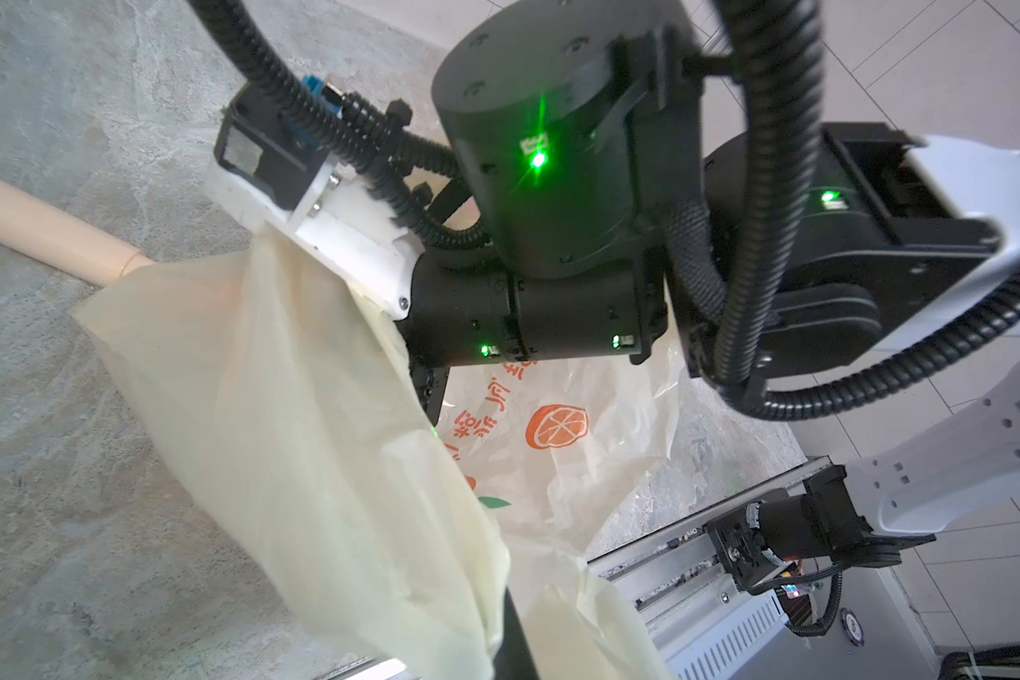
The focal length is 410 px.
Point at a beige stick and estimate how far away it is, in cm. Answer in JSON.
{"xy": [74, 255], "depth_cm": 25.1}
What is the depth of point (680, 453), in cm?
51.0
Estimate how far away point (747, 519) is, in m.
0.495
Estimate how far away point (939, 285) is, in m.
0.127
